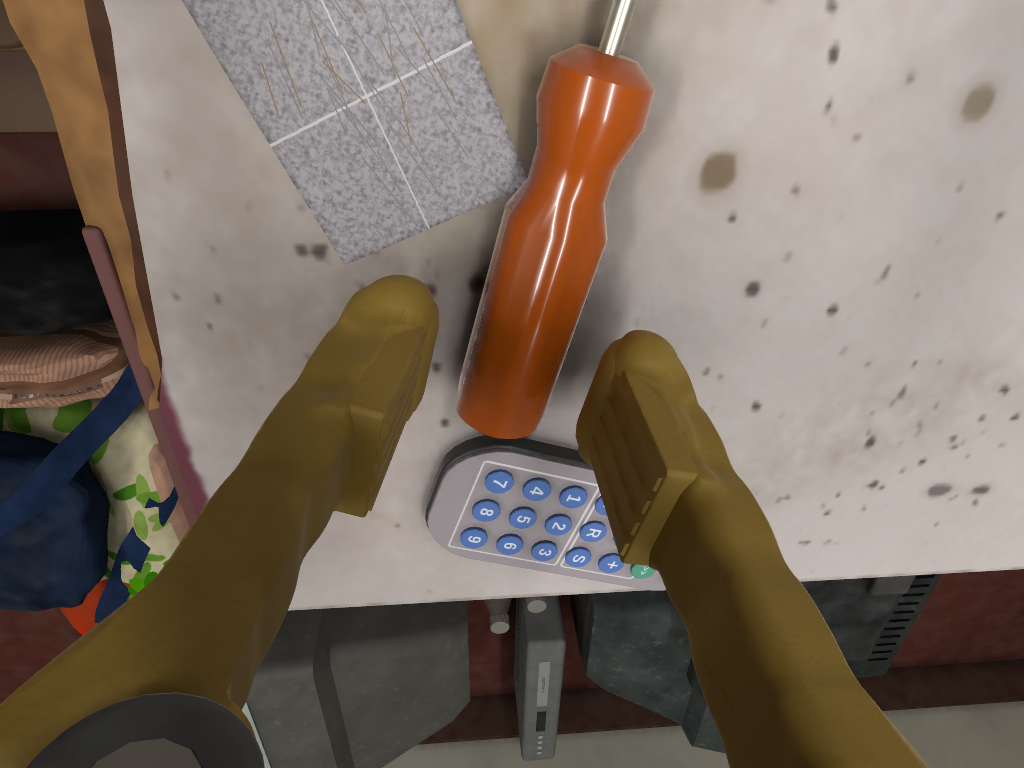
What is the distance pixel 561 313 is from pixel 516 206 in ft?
0.07

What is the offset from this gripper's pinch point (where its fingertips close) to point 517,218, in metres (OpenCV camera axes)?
(0.001, -0.027, -0.014)

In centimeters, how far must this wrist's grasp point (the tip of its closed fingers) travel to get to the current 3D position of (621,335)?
3.3

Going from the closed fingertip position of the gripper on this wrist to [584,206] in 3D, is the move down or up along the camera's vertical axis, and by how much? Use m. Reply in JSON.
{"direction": "up", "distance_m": 0.029}

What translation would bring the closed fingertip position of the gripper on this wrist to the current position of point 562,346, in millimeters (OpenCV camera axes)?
(11, -5, 1)

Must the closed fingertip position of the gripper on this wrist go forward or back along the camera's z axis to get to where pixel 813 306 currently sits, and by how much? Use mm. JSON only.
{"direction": "forward", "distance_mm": 19}

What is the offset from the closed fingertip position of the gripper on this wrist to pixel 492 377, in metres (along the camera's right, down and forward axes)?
(-0.004, 0.002, 0.003)

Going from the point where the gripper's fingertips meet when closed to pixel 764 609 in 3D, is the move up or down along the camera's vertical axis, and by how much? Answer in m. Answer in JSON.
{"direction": "down", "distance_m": 0.032}

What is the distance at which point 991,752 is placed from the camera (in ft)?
4.87

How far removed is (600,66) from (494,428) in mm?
73

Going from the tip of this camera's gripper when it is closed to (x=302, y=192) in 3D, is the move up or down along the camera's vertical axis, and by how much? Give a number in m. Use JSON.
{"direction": "up", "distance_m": 0.035}

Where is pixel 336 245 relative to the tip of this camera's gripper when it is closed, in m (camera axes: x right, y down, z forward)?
(-0.036, -0.026, 0.001)

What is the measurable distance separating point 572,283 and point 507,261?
0.52 inches

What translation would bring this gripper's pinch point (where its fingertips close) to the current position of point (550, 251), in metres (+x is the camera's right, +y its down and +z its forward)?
(0.007, -0.021, -0.015)

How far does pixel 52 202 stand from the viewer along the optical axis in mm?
855

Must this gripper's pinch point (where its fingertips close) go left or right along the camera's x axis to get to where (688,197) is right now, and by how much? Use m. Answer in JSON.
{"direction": "right", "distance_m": 0.037}

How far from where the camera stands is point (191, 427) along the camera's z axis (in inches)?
6.31

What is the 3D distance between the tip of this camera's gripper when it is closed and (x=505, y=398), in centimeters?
0.7

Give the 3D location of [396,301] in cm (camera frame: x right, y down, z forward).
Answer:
(-2.0, -1.5, 11.7)

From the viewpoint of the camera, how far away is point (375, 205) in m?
0.13
